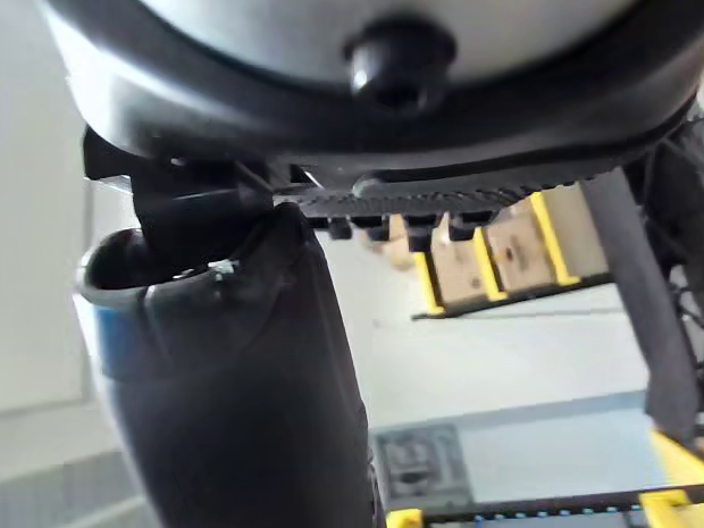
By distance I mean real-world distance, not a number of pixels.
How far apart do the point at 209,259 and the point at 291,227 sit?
0.018 m

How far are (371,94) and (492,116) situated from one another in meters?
0.021

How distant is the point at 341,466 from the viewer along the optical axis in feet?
0.273

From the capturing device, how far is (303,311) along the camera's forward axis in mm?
70

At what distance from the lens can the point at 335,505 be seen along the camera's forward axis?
0.084m

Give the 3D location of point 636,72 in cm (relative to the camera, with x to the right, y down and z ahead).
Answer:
(4.3, -2.9, 5.1)

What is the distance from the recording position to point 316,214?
89mm

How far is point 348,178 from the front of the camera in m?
0.070

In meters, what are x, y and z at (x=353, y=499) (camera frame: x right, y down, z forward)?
(0.001, 0.061, 0.088)

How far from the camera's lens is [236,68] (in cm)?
5.4

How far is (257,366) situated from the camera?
0.064 metres

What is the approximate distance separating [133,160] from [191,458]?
61 millimetres

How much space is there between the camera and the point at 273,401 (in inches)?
2.69

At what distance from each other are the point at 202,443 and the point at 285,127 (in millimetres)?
63

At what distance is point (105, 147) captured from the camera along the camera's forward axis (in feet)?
0.227

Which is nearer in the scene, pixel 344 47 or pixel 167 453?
pixel 344 47

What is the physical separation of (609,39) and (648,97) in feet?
0.039

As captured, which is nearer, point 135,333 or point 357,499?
point 135,333

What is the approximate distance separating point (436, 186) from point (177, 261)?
0.185 feet

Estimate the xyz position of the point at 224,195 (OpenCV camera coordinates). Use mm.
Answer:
(-24, -13, 66)

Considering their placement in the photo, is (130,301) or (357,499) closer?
(130,301)
